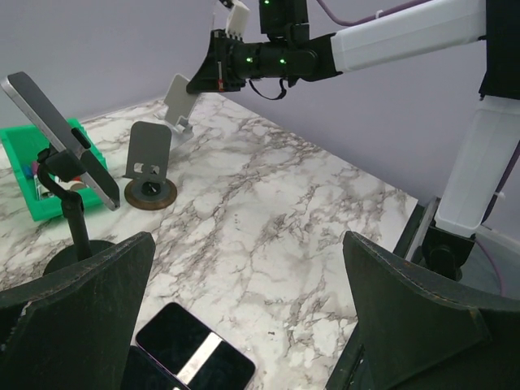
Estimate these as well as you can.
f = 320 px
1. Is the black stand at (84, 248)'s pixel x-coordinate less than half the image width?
yes
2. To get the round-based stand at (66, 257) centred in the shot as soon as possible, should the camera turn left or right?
left
